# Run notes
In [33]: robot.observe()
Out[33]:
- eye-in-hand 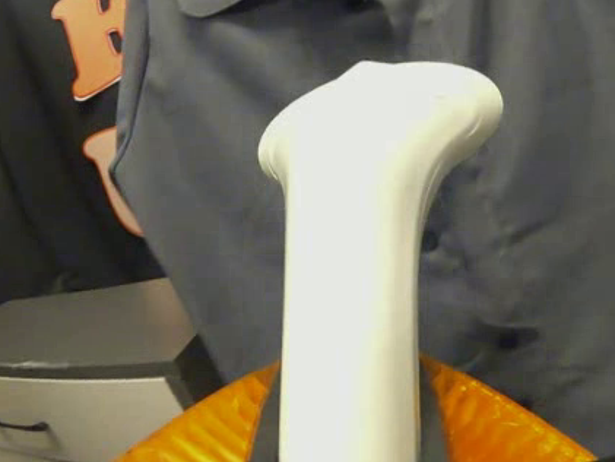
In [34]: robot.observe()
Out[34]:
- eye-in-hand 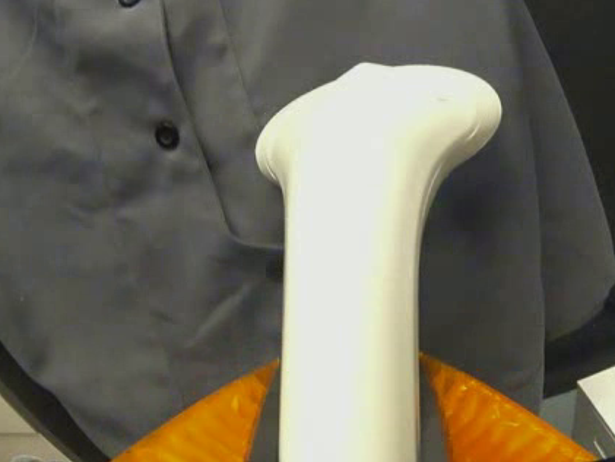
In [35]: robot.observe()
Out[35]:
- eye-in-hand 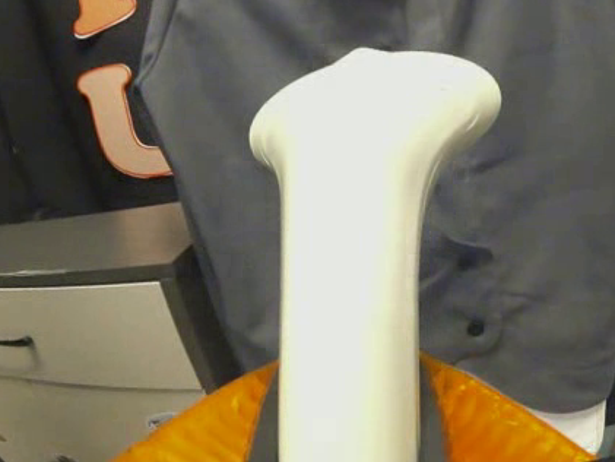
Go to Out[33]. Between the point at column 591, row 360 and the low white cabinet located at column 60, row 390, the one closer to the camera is the point at column 591, row 360.
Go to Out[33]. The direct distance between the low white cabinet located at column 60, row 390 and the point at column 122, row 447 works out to 8.8cm.
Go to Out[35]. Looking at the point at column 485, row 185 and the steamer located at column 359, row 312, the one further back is the point at column 485, row 185.
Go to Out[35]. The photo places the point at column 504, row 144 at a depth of 35.6cm.
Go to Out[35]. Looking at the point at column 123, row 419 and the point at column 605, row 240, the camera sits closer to the point at column 605, row 240.
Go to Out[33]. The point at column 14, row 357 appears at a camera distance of 44.7cm.
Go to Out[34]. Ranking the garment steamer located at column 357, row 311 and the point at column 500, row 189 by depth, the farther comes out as the point at column 500, row 189.
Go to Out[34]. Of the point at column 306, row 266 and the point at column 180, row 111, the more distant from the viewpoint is the point at column 180, row 111.
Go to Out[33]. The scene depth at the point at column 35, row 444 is 45.4cm.
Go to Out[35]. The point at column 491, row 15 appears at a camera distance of 33.4cm.
